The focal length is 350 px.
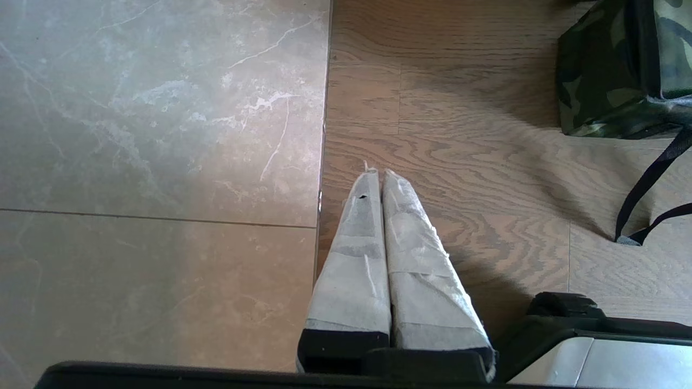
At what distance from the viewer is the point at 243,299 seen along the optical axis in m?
0.586

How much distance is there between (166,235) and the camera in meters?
0.590

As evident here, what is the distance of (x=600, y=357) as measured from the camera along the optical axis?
0.344 metres

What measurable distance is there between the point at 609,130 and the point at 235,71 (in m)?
0.622

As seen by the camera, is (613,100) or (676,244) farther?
(676,244)

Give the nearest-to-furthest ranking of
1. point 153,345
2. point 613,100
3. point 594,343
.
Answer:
point 594,343, point 613,100, point 153,345

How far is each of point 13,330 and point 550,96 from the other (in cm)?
102.4

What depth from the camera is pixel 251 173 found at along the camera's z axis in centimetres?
59.8

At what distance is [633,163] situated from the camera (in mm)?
610

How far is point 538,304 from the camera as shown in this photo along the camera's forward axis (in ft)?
1.839

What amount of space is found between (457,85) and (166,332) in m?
0.658

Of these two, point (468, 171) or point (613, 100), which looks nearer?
point (613, 100)

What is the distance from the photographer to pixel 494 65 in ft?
2.029

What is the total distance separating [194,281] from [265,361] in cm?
18.0

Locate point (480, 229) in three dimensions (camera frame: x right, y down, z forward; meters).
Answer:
(0.226, 0.053, 0.601)

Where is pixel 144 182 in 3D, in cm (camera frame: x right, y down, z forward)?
(-35.5, -2.7, 59.5)

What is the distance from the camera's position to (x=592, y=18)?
0.532 metres

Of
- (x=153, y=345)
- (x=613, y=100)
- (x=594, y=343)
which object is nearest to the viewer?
(x=594, y=343)

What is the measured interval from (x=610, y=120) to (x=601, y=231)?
8.10 inches

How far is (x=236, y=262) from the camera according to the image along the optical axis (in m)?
0.589

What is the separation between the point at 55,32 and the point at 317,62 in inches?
18.59

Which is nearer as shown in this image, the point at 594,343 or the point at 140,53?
the point at 594,343

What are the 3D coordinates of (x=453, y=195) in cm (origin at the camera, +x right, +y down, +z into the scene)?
(18.0, -0.6, 60.3)
